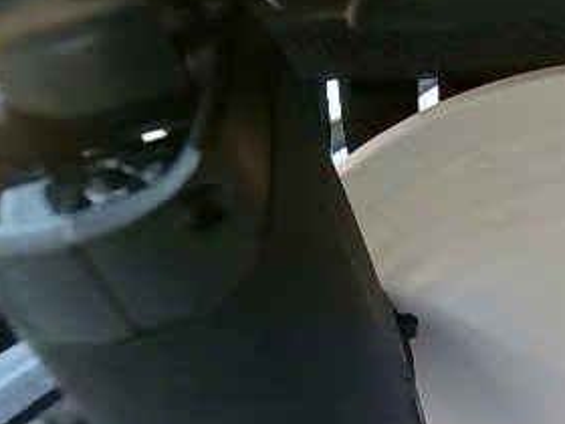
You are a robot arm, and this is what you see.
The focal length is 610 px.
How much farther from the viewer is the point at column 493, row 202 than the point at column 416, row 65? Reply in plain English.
Behind the point at column 416, row 65, at a greater camera distance, sits the point at column 493, row 202, by 28 mm.

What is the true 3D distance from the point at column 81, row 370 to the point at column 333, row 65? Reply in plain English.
The real-world distance between the point at column 81, row 370 and the point at column 333, row 65 is approximately 46 mm.

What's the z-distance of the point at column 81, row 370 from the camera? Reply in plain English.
The z-distance from the camera to the point at column 81, row 370 is 67 mm.

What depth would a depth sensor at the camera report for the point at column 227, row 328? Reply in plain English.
Relative to the camera, the point at column 227, row 328 sits at a depth of 62 mm.

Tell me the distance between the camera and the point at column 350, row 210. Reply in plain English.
The point at column 350, row 210 is at a depth of 73 mm.

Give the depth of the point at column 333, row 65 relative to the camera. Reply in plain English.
From the viewpoint of this photo, the point at column 333, row 65 is 81 mm away.

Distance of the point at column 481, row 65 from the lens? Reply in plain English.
From the viewpoint of this photo, the point at column 481, row 65 is 87 mm away.

